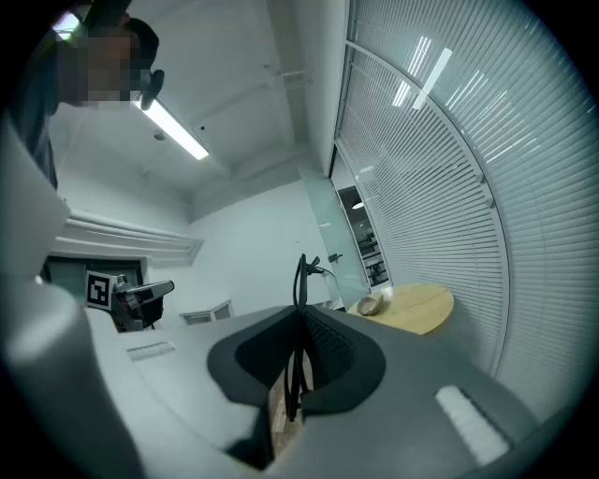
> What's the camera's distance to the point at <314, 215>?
About 252 centimetres
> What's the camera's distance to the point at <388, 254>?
About 128 centimetres
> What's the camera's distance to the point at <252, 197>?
About 267 centimetres
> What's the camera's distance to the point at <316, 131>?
About 190 centimetres
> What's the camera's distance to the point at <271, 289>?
About 246 centimetres
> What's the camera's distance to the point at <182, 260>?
About 250 centimetres
